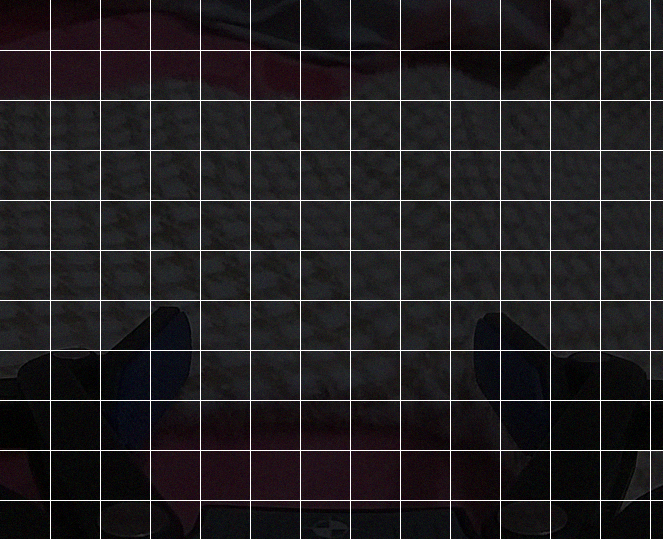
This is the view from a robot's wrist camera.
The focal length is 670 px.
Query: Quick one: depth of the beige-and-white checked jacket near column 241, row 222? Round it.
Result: Approximately 22 cm.
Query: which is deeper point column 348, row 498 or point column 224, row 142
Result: Point column 224, row 142.
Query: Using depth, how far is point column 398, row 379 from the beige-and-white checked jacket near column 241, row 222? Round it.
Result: Approximately 7 cm.
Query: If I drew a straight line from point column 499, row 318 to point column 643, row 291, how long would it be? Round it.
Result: Approximately 14 cm.
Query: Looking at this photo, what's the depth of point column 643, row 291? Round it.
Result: Approximately 25 cm.
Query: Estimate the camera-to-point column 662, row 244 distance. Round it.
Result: Approximately 29 cm.
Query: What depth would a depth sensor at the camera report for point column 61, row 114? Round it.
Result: Approximately 25 cm.
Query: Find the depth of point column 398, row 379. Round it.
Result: Approximately 19 cm.
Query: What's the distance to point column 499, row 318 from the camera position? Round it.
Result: Approximately 14 cm.
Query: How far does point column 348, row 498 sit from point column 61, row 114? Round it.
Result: Approximately 18 cm.
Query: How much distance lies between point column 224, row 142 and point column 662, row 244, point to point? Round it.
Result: Approximately 20 cm.
